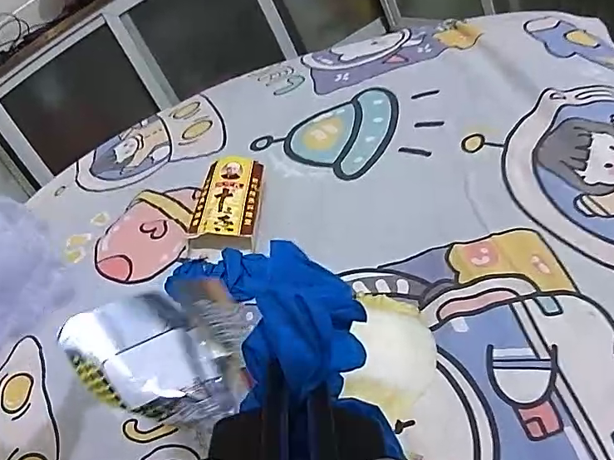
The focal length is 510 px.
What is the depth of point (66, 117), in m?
1.416
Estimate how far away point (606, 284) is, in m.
0.277
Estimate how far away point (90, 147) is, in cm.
148.9
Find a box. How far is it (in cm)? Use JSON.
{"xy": [227, 200], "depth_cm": 44.5}
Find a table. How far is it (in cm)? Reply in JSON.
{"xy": [584, 200], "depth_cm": 32.8}
